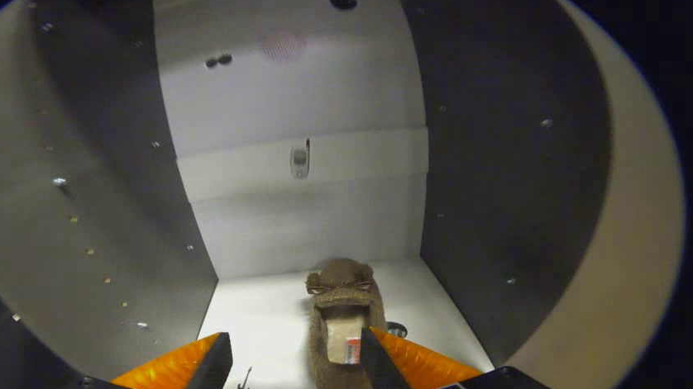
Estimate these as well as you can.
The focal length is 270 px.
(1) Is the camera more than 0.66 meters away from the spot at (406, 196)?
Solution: No.
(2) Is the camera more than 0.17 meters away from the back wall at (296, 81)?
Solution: Yes.
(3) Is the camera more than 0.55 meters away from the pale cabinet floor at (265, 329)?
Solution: No.
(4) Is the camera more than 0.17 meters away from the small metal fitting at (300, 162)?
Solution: Yes.
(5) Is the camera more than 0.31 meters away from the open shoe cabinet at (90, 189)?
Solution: No.
